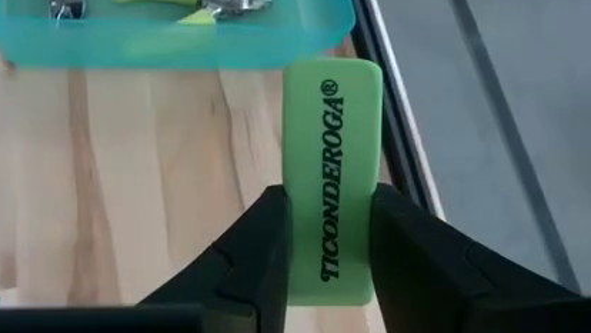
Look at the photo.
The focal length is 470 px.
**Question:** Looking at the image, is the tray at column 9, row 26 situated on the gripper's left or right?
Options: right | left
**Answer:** left

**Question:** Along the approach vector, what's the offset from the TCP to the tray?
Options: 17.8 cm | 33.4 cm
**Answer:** 17.8 cm

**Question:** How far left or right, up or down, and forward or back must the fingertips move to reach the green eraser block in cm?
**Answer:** Left 0.2 cm, then up 1.0 cm, then back 0.6 cm

